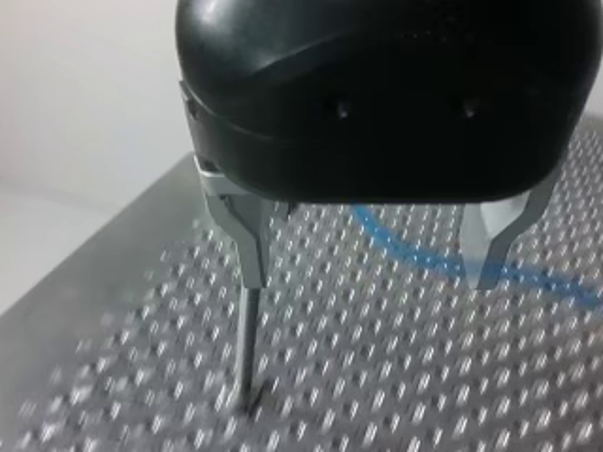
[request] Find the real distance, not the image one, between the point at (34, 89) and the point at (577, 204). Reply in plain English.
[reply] The point at (577, 204) lies at a distance from the point at (34, 89) of about 1.36 m.
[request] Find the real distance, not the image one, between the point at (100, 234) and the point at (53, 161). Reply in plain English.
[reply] The point at (53, 161) lies at a distance from the point at (100, 234) of about 1.32 m.
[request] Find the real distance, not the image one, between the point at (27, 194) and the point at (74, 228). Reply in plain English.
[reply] The point at (74, 228) lies at a distance from the point at (27, 194) of about 0.22 m.
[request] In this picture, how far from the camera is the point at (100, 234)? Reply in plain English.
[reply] The point at (100, 234) sits 0.37 m from the camera.
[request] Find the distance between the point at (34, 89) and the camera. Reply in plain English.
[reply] The picture puts the point at (34, 89) at a depth of 1.46 m.
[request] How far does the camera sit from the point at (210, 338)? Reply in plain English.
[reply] The depth of the point at (210, 338) is 0.30 m.
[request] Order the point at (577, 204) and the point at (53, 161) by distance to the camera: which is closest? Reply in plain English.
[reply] Of the point at (577, 204) and the point at (53, 161), the camera is closer to the point at (577, 204).
